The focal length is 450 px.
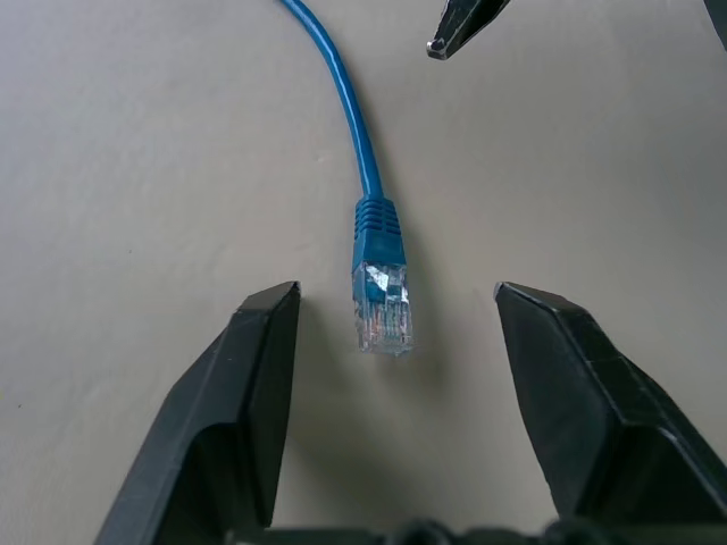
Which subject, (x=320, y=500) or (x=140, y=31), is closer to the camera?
(x=320, y=500)

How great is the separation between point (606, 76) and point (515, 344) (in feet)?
0.396

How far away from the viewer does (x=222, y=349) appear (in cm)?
7.2

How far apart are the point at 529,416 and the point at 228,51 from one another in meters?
0.129

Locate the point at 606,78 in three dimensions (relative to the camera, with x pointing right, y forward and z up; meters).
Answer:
(0.086, 0.158, 0.070)

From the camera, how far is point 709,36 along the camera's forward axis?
7.05 inches

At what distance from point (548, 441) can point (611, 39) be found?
0.542 feet

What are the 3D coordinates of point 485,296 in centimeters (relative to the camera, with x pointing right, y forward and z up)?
(3.0, 11.0, -0.5)

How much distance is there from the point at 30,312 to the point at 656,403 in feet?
0.383

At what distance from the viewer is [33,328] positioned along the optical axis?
0.304ft

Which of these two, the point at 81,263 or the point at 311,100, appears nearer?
the point at 81,263

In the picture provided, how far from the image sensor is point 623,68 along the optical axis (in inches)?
6.37

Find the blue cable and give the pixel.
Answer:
[349, 103]

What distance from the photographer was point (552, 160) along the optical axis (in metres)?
0.135

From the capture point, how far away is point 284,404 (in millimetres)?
87

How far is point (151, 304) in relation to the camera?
0.319 feet

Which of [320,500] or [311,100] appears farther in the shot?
[311,100]

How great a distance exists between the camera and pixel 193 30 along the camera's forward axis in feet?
0.449
